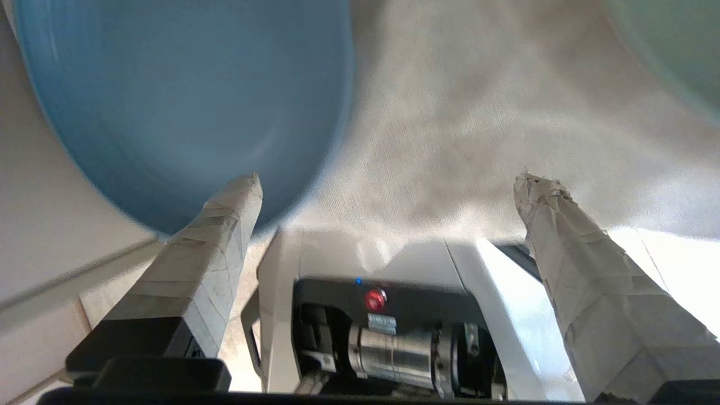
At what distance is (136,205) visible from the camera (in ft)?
0.709

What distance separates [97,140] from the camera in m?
0.211

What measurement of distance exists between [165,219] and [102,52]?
100 mm

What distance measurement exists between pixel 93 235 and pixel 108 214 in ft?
0.058

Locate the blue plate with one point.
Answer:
(179,90)

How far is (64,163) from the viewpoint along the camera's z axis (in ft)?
0.774

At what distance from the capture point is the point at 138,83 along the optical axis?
0.209 meters

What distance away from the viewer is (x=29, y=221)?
219mm

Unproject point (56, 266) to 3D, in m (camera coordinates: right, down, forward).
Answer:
(-0.197, 0.041, 0.230)

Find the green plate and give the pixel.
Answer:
(675, 50)

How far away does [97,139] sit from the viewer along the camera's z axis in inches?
8.33

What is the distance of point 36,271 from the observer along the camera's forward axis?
0.221 m

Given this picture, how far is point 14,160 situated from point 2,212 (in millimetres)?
31

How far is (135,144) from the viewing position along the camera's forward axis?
8.49 inches

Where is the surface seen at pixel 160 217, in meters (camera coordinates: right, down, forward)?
(-0.122, 0.009, 0.217)

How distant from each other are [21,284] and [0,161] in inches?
2.90
